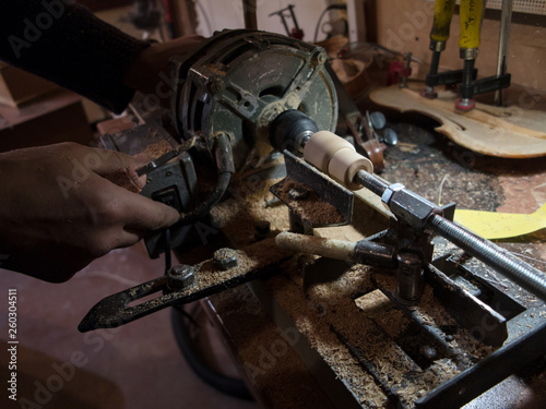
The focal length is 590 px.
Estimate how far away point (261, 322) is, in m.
0.569
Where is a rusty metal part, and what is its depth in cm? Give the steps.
Pixel: (196, 291)
Edge pixels: (78, 326), (285, 252)
Size in pixels = √((285 - 78)² + (326 - 252)²) = 220 px
True size ≈ 19.3 cm
Distance = focal length × true size / size in pixels = 590 × 19.3 / 220 = 51.8 cm
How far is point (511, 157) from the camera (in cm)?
66.8
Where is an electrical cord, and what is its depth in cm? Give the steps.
Pixel: (199, 363)
Edge pixels: (170, 314), (245, 399)
Size in pixels = √((245 - 170)² + (399 - 314)²) = 113 px
True size ≈ 16.0 cm
Distance = focal length × true size / size in pixels = 590 × 16.0 / 113 = 83.5 cm
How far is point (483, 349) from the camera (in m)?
0.450
